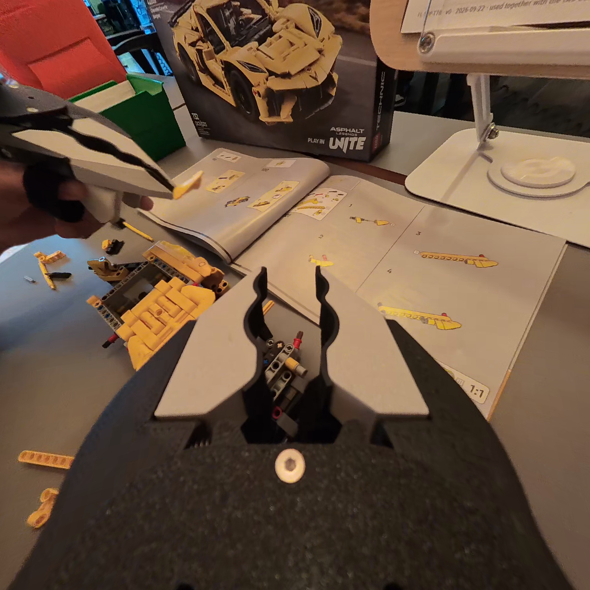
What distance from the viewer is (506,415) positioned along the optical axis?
0.159m

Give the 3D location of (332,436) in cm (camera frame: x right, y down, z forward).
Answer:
(2.4, 9.1, 15.8)

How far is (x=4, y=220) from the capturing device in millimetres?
214

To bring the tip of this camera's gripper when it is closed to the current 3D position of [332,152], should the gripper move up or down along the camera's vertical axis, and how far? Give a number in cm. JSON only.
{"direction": "up", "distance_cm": 19.7}

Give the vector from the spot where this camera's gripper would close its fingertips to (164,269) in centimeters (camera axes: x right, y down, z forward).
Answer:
(-12.6, -1.0, 8.8)

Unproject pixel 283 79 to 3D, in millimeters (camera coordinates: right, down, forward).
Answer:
(-16, -292, 335)

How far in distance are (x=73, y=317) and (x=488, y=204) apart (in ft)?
1.568

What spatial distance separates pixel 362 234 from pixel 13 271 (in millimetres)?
505

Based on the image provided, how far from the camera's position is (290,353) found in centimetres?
18.2

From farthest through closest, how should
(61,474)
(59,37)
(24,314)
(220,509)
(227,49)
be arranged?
(59,37)
(227,49)
(24,314)
(61,474)
(220,509)

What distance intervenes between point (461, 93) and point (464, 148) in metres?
1.687

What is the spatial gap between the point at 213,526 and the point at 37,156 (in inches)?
9.50

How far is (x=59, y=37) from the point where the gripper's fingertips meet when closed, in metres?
1.082

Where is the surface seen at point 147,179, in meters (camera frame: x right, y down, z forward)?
(-0.112, -0.088, 0.189)

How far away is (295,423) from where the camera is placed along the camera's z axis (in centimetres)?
15.5

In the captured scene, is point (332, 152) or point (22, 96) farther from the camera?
point (332, 152)

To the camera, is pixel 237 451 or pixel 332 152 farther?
pixel 332 152

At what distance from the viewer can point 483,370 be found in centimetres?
17.4

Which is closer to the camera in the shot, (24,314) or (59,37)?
(24,314)

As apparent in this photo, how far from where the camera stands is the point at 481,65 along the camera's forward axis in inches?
7.13

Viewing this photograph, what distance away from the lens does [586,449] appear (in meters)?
0.142

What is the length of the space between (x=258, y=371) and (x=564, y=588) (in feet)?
0.222

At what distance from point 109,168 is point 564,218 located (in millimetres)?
391

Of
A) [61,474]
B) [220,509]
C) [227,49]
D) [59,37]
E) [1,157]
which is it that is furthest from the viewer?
[59,37]

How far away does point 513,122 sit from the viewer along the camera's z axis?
4.708 feet

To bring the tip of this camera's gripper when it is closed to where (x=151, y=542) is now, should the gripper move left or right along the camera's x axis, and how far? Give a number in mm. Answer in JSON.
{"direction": "left", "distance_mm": 22}

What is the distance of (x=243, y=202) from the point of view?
1.068ft
